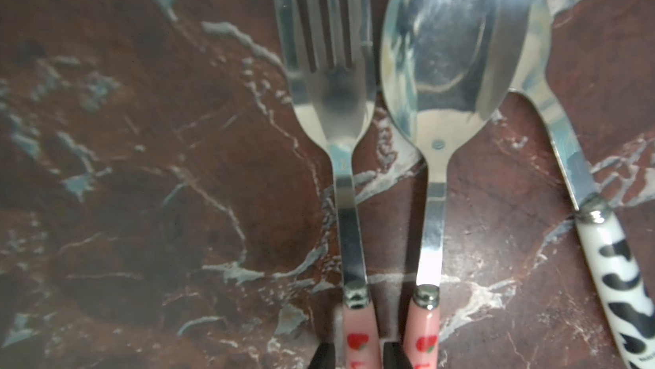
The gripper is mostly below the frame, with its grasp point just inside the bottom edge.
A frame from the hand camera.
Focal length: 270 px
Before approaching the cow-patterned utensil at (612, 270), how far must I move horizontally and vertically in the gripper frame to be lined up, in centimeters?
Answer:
Right 8.4 cm and up 3.0 cm
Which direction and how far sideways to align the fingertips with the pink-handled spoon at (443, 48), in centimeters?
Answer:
Right 2.1 cm
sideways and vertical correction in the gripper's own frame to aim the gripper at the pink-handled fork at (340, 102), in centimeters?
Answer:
Left 0.5 cm and up 7.8 cm
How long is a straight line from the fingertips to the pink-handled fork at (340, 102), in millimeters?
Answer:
80 mm
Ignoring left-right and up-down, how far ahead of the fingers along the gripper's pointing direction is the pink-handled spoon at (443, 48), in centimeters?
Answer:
1.4 cm
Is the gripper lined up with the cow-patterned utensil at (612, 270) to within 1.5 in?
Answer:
No
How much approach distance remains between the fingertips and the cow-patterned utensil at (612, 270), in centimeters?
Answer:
0.6 cm
